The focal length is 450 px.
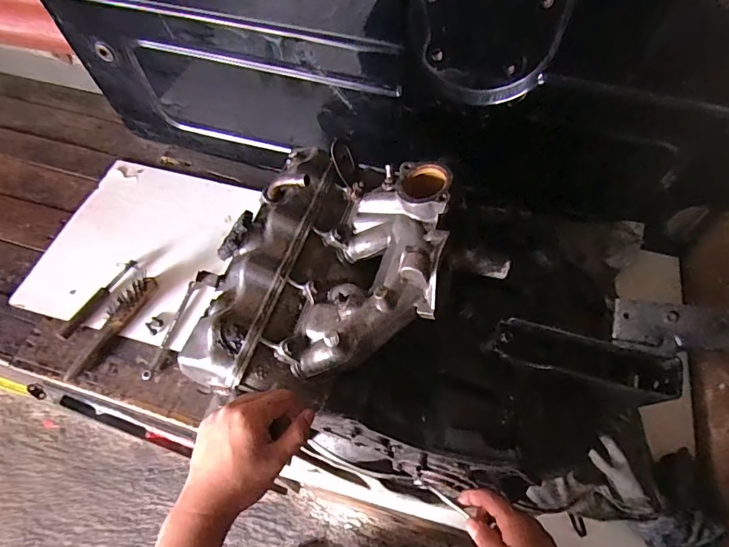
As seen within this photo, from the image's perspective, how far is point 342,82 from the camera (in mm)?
721

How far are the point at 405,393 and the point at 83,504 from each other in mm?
1202

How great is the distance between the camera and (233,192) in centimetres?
92.1

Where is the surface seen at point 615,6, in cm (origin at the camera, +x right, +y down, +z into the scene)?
(29.3, -31.1, 52.0)

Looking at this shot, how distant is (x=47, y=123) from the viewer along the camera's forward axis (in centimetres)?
104.9

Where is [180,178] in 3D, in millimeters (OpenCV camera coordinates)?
(-380, -197, 955)

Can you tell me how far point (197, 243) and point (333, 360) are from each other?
0.54 m

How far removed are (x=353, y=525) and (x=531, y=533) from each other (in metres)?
0.91

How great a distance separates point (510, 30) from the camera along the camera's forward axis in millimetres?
590

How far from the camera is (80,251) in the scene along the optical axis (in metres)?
0.87

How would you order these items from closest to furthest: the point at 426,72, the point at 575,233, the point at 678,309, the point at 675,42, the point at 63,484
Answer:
the point at 678,309 → the point at 675,42 → the point at 426,72 → the point at 575,233 → the point at 63,484

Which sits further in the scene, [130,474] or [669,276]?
[130,474]

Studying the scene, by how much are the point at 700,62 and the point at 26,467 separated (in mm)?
1750

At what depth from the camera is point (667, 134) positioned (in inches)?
24.27

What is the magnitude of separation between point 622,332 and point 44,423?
1.53m

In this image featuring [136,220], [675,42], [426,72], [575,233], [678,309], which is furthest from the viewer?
[136,220]

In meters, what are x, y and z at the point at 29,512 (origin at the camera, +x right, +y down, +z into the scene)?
(-0.891, 0.636, 1.241)

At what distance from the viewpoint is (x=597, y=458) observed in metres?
0.61

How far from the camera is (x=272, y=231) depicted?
1.717 feet

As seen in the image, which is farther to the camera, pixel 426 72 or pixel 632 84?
pixel 426 72

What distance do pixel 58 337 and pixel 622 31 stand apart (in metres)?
0.94

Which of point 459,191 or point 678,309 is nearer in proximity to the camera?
point 678,309

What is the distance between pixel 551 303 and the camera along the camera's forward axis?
22.76 inches
